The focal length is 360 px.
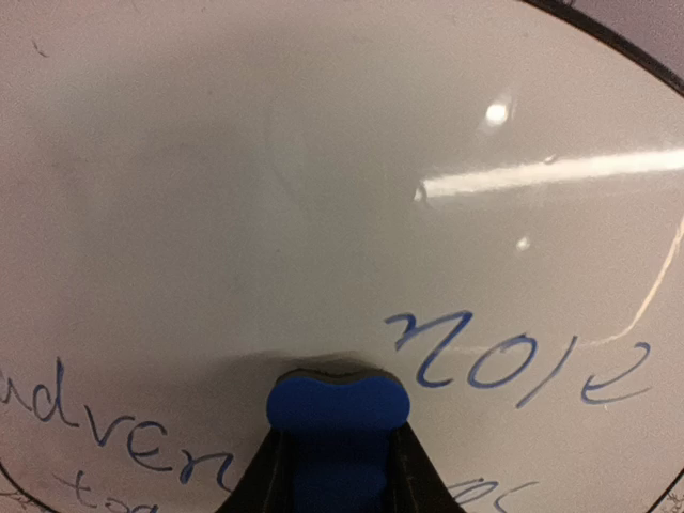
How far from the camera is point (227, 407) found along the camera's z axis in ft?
0.326

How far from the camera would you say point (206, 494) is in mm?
112

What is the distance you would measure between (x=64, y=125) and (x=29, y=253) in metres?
0.044

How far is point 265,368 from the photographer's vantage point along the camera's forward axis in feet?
0.316

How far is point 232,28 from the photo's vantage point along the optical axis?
0.075 m

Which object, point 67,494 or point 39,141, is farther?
point 67,494

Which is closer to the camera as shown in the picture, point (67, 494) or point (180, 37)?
point (180, 37)

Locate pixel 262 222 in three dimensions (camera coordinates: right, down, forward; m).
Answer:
(-0.019, -0.007, 0.087)

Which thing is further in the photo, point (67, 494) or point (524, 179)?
point (67, 494)

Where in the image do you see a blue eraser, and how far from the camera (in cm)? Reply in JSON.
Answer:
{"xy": [338, 412], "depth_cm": 8.3}

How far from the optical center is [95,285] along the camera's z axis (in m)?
0.091

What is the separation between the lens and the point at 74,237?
0.288 feet

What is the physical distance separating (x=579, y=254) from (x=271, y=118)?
0.297ft

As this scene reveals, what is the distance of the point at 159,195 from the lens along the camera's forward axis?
0.279 feet

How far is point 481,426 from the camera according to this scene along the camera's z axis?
10.3cm

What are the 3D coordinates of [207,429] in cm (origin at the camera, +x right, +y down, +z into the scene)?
(-4.2, 5.6, 10.1)

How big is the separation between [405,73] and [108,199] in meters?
0.083

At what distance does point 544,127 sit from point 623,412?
4.55 inches
